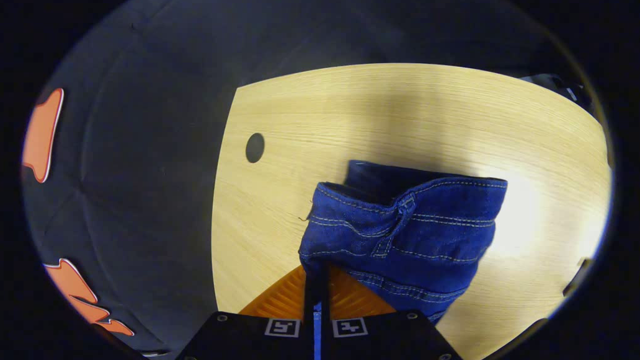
depth of point (168, 238)
Answer in m. Digits only.
Answer:
0.332
Let me know the depth of the light wooden table at (410, 108). Answer in m. Digits only.
Answer:
0.189
distance camera point (252, 249)
Answer in m. Digits only.
Answer:
0.335
Estimate depth: the waistband at (404, 220). Answer in m. Digits only.
Answer:
0.145
What's the camera's distance to point (180, 230) in m? Digits only.
Answer:
0.362
Depth check: is point (257, 282) in front of point (446, 263) from the camera's point of view?
Answer:
nope
Give an estimate of the distance between the waistband at (404, 220) and point (168, 238). Answer in m. Digits only.
Answer:
0.460
